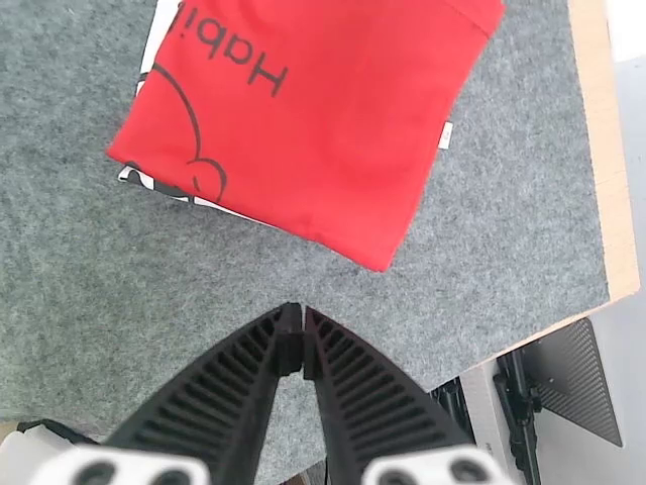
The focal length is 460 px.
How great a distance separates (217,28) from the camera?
0.226m

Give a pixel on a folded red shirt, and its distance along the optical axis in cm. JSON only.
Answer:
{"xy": [303, 112], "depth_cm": 23.3}

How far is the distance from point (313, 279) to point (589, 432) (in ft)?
2.925

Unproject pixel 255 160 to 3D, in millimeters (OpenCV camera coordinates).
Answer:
(-32, -39, 227)

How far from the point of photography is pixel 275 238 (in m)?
0.290

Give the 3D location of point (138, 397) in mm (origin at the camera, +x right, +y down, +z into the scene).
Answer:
(-104, 91, 264)

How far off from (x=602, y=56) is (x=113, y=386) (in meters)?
0.423

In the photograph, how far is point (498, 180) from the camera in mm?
340

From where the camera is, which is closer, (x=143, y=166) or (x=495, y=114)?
(x=143, y=166)

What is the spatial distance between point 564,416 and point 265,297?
3.076 feet

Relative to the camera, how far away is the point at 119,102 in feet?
0.832

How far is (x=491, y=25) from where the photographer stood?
0.798ft

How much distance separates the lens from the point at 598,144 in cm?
37.0

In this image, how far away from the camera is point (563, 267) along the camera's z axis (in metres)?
0.365

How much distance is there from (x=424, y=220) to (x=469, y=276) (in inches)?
2.25

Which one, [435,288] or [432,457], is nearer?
[432,457]

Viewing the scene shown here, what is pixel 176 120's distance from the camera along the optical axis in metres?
0.223

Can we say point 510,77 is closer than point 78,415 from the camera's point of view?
No
